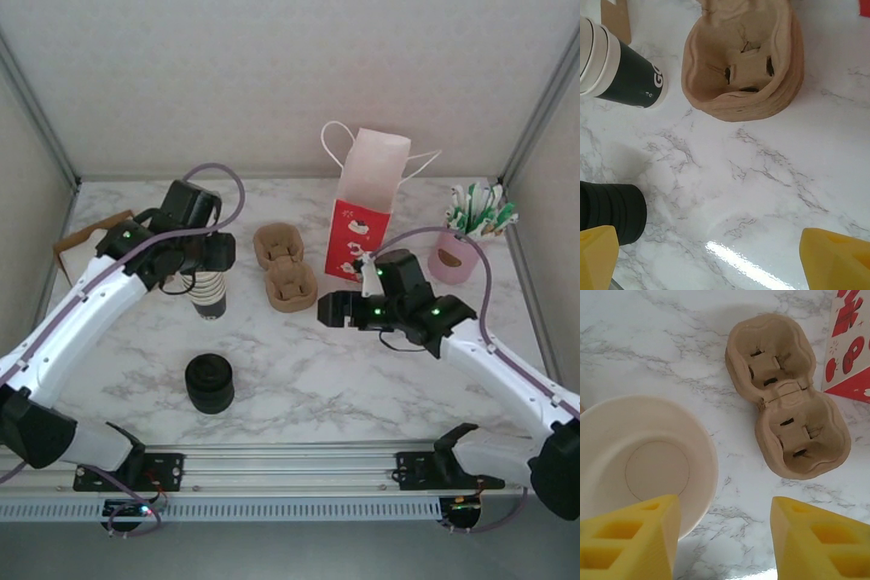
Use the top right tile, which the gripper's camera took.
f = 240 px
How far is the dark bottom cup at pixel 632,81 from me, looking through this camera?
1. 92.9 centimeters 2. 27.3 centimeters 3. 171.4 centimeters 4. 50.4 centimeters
2
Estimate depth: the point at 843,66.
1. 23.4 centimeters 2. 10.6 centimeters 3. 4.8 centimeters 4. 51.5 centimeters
1
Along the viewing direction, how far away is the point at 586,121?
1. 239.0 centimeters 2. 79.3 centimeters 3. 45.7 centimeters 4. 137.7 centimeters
3
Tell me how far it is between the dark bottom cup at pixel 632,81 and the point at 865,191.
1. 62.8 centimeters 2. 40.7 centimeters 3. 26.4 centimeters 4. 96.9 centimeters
3
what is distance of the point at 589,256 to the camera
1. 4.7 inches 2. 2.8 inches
2
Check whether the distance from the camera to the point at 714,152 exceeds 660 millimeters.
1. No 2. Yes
1
